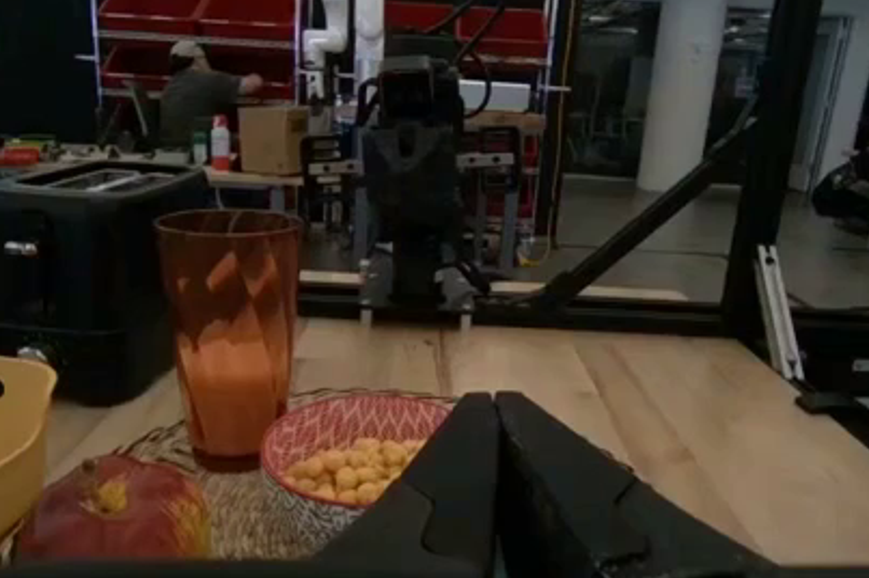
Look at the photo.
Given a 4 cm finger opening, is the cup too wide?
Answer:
Yes.
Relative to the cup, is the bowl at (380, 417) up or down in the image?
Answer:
Down.
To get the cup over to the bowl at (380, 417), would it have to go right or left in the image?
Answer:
Right.
